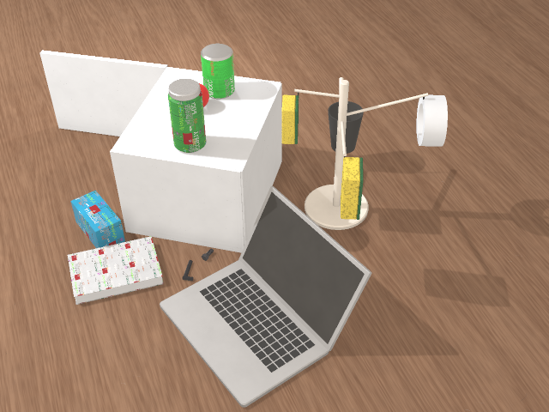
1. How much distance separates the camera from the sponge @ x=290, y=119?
158cm
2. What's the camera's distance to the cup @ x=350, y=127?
183cm
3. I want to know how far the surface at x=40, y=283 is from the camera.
165cm
